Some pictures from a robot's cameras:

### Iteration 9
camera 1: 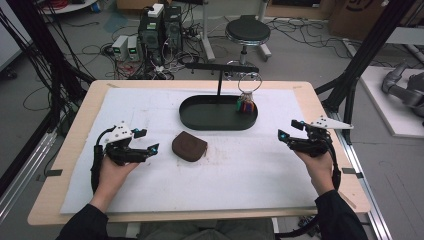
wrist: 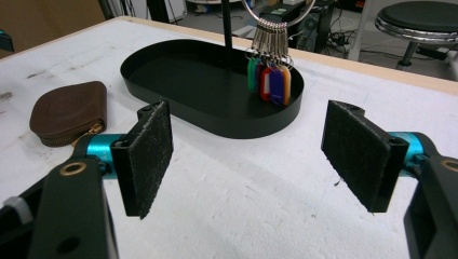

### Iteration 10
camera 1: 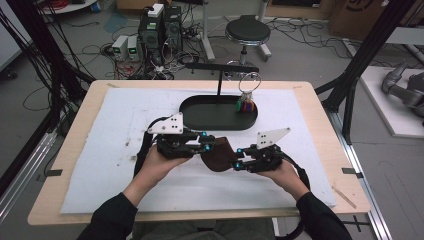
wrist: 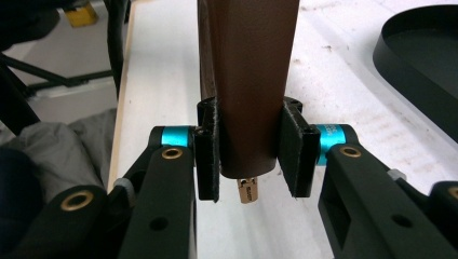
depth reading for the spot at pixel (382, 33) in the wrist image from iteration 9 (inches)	73.9
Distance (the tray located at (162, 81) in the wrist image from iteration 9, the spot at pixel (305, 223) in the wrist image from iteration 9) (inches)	11.7
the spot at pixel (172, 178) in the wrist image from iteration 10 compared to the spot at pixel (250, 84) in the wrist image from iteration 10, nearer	spot at pixel (172, 178) in the wrist image from iteration 10
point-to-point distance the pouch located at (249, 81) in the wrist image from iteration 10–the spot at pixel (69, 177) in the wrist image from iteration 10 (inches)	12.2
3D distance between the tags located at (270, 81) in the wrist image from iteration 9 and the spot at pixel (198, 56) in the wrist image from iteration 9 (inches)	7.6
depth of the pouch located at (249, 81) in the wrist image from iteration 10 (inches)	3.5
